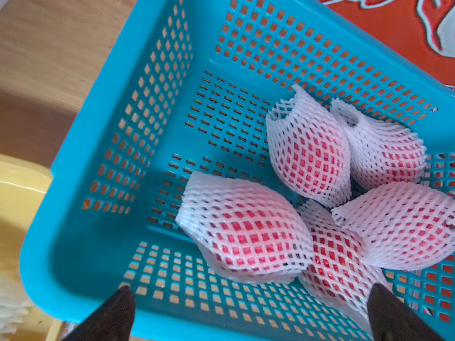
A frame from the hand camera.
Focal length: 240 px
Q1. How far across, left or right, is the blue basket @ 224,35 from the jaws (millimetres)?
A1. Left 31 millimetres.

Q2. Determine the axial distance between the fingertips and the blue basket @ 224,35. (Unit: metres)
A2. Approx. 0.218 metres.

